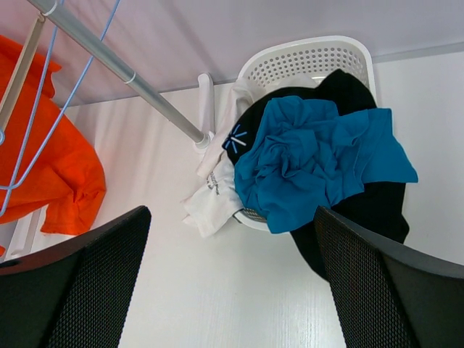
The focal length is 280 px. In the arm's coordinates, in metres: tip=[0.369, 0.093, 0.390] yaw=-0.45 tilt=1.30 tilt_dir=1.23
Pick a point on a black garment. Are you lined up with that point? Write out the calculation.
Black garment: at (341, 87)
Going straight down, the gripper lands at: (311, 262)
Gap right in the picture ≈ 0.079 m
Gap up in the picture ≈ 0.266 m
Picture right, in the arm's axes = (cos(yaw), sin(yaw)) = (cos(-0.45), sin(-0.45)) = (0.900, -0.435)
Picture up, in the arm's axes = (-sin(yaw), cos(yaw)) = (0.435, 0.900)
Move = gap right × picture right + gap up × picture up = 0.079 × (0.900, -0.435) + 0.266 × (0.435, 0.900) = (0.187, 0.205) m
Target = tip + move = (0.369, 0.093) + (0.187, 0.205) = (0.556, 0.298) m
Length of the move = √(0.187² + 0.205²) = 0.277 m
Lined up (within 0.02 m)? 0.277 ≥ 0.02, so no
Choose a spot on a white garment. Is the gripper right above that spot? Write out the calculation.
White garment: at (214, 202)
Going straight down, the gripper lands at: (311, 262)
Gap right in the picture ≈ -0.147 m
Gap up in the picture ≈ 0.101 m
Picture right, in the arm's axes = (cos(yaw), sin(yaw)) = (cos(-0.45), sin(-0.45)) = (0.900, -0.435)
Picture up, in the arm's axes = (-sin(yaw), cos(yaw)) = (0.435, 0.900)
Move = gap right × picture right + gap up × picture up = -0.147 × (0.900, -0.435) + 0.101 × (0.435, 0.900) = (-0.088, 0.155) m
Target = tip + move = (0.369, 0.093) + (-0.088, 0.155) = (0.281, 0.248) m
Length of the move = √((-0.088)² + 0.155²) = 0.178 m
Lined up (within 0.02 m)? 0.178 ≥ 0.02, so no
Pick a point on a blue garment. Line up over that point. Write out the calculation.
Blue garment: at (313, 157)
Going straight down, the gripper lands at: (311, 262)
Gap right in the picture ≈ 0.023 m
Gap up in the picture ≈ 0.148 m
Picture right, in the arm's axes = (cos(yaw), sin(yaw)) = (cos(-0.45), sin(-0.45)) = (0.900, -0.435)
Picture up, in the arm's axes = (-sin(yaw), cos(yaw)) = (0.435, 0.900)
Move = gap right × picture right + gap up × picture up = 0.023 × (0.900, -0.435) + 0.148 × (0.435, 0.900) = (0.085, 0.123) m
Target = tip + move = (0.369, 0.093) + (0.085, 0.123) = (0.454, 0.216) m
Length of the move = √(0.085² + 0.123²) = 0.150 m
Already lined up (within 0.02 m)? 0.150 ≥ 0.02, so no
